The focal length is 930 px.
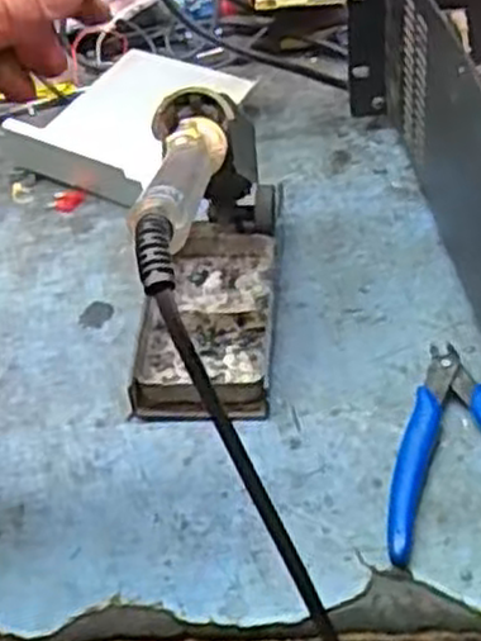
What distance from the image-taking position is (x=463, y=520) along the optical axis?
16.46 inches

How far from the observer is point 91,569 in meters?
0.42

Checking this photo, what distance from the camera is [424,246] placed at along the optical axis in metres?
0.56

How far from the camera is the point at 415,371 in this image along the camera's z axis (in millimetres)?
487

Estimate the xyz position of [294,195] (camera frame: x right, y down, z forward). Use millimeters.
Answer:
(37, -85, 624)

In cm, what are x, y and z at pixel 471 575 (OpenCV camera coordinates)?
(9.6, 10.3, 39.8)

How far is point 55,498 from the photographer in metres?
0.45

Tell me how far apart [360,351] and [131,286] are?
0.15 meters

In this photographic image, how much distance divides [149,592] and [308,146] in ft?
1.21

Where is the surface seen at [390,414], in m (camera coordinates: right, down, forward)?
(0.075, 0.045, 0.468)

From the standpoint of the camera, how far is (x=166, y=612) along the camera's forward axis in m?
0.40

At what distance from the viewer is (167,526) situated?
431 millimetres

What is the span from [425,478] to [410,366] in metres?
0.07

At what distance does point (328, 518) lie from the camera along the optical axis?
42.6 centimetres

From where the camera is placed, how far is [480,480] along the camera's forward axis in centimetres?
43.1

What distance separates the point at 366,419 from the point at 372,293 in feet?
0.31
